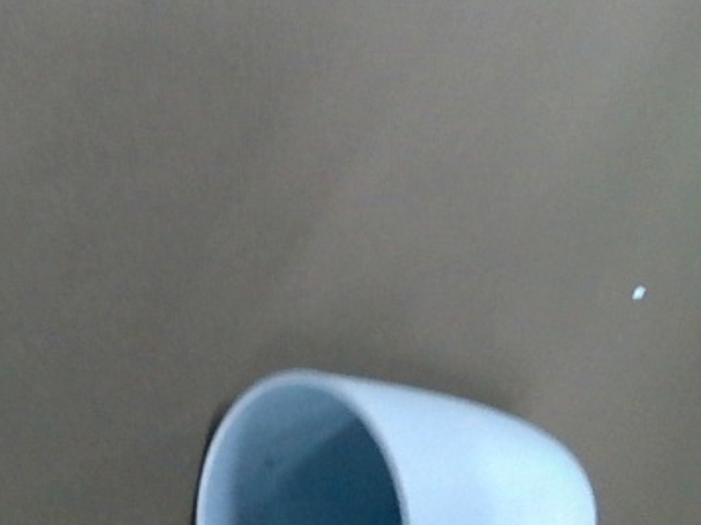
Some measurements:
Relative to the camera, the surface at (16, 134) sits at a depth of 6.6 inches.
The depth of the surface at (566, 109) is 11.5 inches.
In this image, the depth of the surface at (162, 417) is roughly 7.8 inches.
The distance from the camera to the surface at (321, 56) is 8.7 inches.
